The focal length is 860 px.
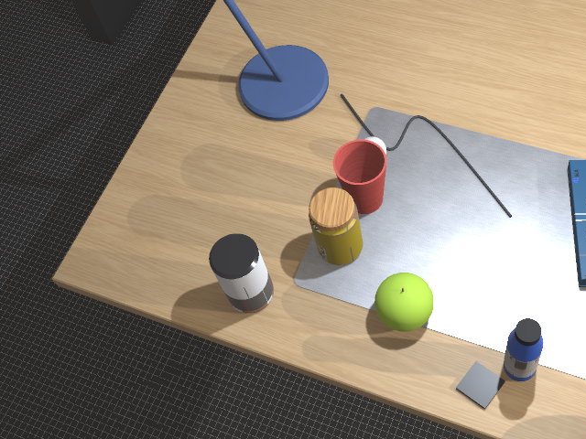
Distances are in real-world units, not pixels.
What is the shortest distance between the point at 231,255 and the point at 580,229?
1.560 feet

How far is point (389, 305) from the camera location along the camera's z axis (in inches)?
43.68

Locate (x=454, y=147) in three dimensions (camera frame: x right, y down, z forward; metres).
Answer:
(0.242, -0.108, 1.282)

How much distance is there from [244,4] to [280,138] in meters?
0.295

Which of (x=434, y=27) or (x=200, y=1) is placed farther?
(x=200, y=1)

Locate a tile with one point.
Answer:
[480,384]

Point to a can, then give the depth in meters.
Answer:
(242, 273), 1.104 meters

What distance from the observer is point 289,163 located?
51.96 inches

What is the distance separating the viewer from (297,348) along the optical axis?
1.172m

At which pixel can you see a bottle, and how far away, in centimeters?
(523, 350), 101.8 centimeters

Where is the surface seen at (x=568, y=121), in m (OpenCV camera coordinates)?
(0.414, -0.148, 1.281)

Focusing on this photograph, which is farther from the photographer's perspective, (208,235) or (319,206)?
(208,235)

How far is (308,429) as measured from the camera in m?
1.770

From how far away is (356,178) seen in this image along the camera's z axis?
126.1 centimetres

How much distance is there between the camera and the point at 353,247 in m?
1.186

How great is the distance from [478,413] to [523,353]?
0.391 ft

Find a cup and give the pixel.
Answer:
[361, 169]

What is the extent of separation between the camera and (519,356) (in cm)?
102.7

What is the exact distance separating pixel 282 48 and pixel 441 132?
1.000ft

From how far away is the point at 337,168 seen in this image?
3.925 ft

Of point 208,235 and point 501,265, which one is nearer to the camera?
point 501,265
